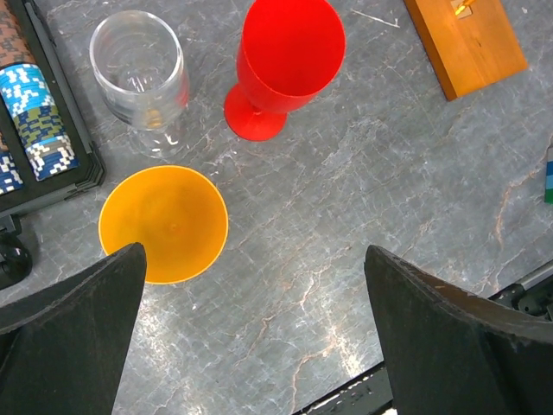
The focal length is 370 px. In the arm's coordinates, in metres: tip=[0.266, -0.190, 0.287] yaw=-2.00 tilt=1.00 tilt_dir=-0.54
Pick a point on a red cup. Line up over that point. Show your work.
Red cup: at (292, 41)
Going straight down, the gripper lands at: (218, 252)
Error right in the picture ≈ 0.056 m
Error up in the picture ≈ 0.184 m
Picture right, in the arm's axes = (cos(yaw), sin(yaw)) = (cos(-2.00), sin(-2.00)) = (-0.416, -0.909)
Picture up, in the arm's axes = (-sin(yaw), cos(yaw)) = (0.909, -0.416)
Move = error right × picture right + error up × picture up = 0.056 × (-0.416, -0.909) + 0.184 × (0.909, -0.416) = (0.144, -0.127) m
Target = tip + move = (0.266, -0.190) + (0.144, -0.127) = (0.410, -0.317) m
Length of the move = √(0.144² + (-0.127)²) = 0.192 m
Lined up already (within 0.02 m)? 0.192 ≥ 0.02, so no
